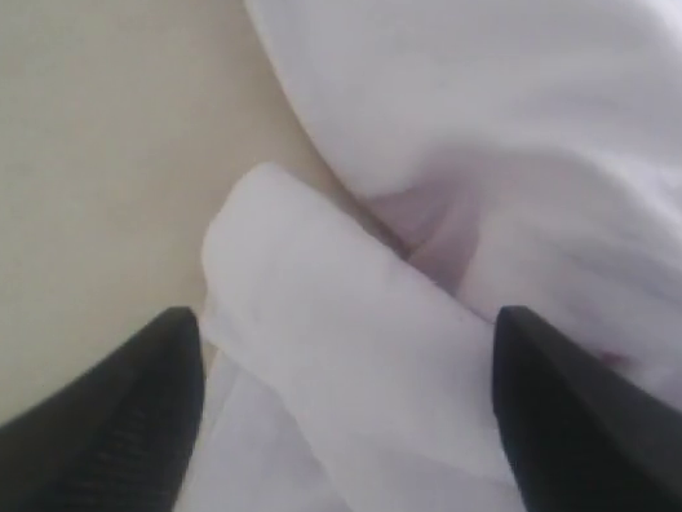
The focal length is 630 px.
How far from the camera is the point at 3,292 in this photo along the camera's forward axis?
0.16 metres

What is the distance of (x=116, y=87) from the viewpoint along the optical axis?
0.16 metres

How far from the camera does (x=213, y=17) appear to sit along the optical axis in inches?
6.51

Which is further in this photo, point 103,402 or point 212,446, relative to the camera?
point 212,446

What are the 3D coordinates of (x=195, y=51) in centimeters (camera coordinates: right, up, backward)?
(-3.8, 5.4, -16.6)

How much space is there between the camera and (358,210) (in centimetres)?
17.9

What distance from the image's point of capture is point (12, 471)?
7.2cm

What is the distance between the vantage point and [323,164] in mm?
178

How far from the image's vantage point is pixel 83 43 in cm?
16.0

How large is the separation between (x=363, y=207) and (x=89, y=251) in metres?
0.07

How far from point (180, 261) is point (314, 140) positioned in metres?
0.05

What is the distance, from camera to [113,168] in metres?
0.17

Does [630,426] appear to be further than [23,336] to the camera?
No

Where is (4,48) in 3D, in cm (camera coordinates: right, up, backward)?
(-8.2, 5.1, -15.7)

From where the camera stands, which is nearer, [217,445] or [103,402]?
[103,402]

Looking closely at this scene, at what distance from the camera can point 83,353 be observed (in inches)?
6.67

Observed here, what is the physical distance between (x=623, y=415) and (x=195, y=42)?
135 millimetres

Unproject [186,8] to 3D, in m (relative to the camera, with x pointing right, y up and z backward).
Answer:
(-0.040, 0.064, -0.164)

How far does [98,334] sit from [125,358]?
7.4 cm

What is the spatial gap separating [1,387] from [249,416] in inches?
2.48
